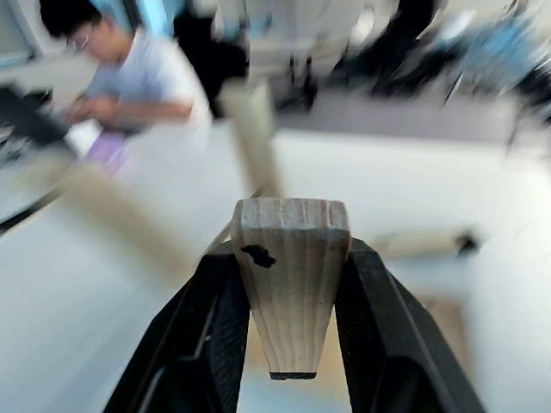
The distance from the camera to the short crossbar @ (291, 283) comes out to 78 millimetres.
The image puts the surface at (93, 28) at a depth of 886 millimetres.
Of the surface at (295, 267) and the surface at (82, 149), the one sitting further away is the surface at (82, 149).
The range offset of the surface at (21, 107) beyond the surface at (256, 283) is 575 millimetres.
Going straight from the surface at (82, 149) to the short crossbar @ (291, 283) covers 746 millimetres.
